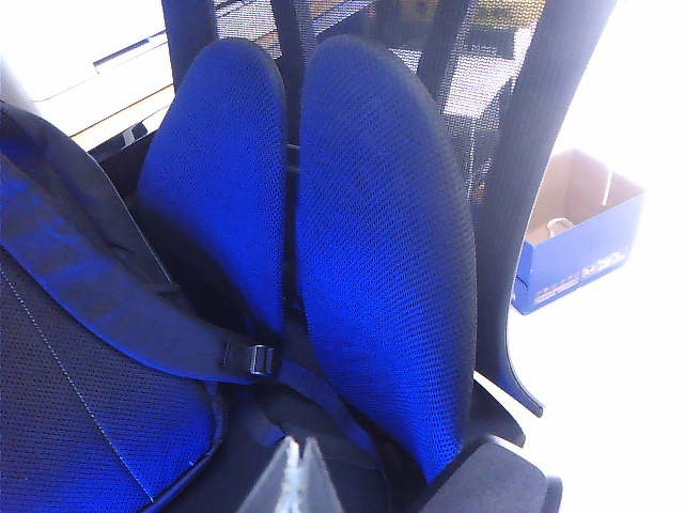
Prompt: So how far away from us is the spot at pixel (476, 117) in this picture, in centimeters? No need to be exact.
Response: It's 32cm away.

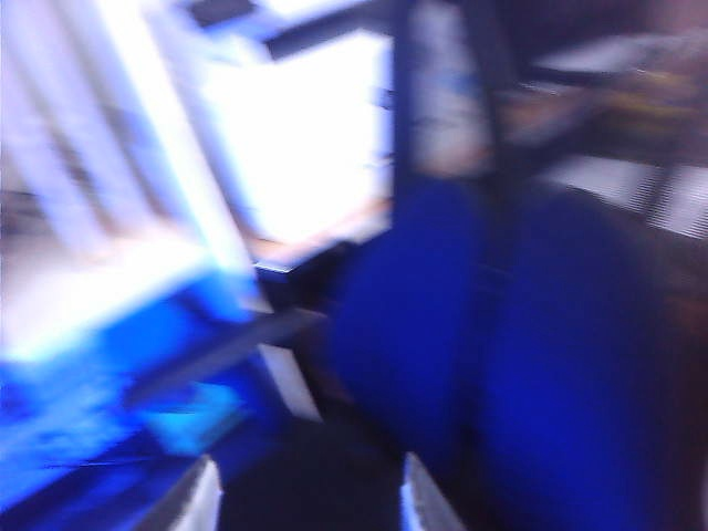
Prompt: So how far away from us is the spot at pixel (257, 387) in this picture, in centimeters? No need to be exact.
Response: It's 70cm away.

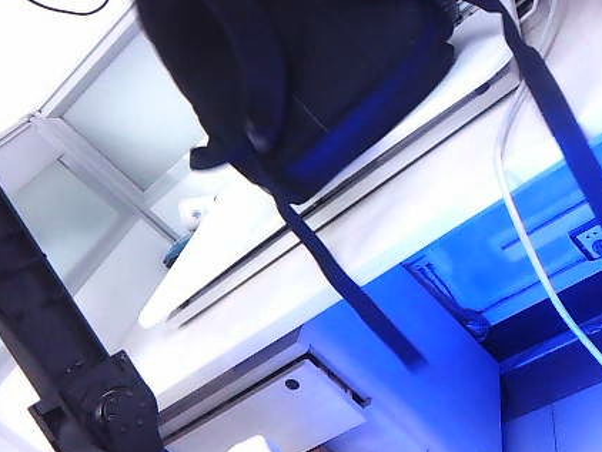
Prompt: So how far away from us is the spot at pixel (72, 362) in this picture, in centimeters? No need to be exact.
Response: It's 53cm away.

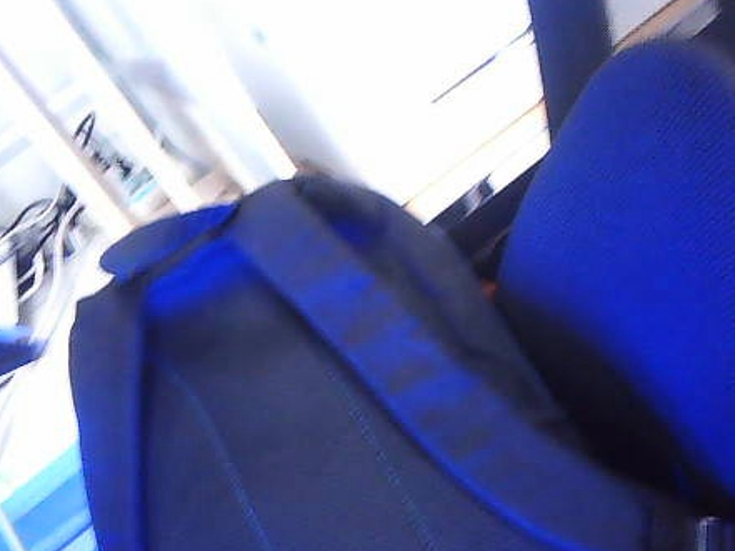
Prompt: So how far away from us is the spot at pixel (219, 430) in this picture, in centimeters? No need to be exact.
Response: It's 53cm away.

